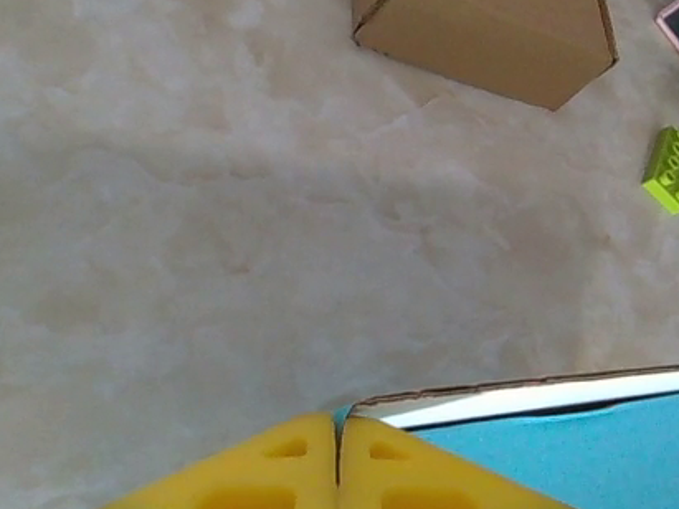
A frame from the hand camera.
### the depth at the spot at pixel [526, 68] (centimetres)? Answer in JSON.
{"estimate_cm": 37.2}

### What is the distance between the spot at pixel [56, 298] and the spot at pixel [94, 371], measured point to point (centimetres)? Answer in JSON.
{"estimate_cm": 3.0}

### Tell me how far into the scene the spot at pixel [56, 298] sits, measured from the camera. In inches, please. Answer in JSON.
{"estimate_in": 9.2}

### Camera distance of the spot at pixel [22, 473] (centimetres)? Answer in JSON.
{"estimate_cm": 21.1}

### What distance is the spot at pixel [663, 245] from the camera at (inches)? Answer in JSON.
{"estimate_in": 16.5}

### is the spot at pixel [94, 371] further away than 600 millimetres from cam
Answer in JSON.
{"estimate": false}

